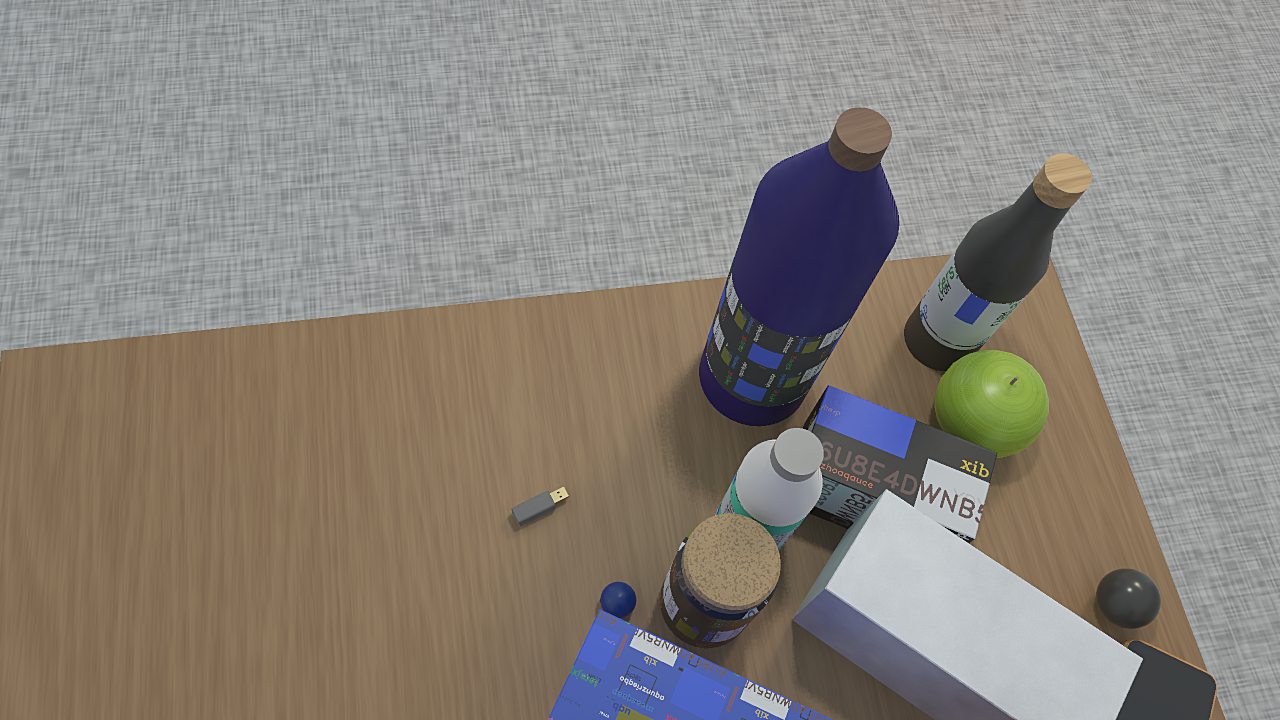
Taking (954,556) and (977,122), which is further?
(977,122)

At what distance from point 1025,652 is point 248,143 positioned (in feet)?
4.503

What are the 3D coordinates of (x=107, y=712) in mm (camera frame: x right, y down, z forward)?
(-348, 231, 681)

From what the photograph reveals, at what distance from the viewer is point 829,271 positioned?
0.598 m

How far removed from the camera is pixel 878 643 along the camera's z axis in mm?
677

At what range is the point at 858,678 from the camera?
0.733m

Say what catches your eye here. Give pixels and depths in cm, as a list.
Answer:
- box (959,626): 65.6 cm

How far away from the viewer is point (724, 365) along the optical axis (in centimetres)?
75.2

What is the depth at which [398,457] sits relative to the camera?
773 millimetres

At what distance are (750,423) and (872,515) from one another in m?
0.149

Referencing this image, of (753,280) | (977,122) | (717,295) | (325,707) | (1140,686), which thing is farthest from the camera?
(977,122)

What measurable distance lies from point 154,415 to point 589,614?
35.4cm

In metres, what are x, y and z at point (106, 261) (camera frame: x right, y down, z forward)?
(-0.767, -0.142, 1.496)

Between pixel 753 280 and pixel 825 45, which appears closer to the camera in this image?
pixel 753 280

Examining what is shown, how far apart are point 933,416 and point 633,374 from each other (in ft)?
0.789

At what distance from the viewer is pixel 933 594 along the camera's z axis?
663mm

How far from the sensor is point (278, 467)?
76.1cm

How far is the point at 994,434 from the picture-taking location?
2.489 ft
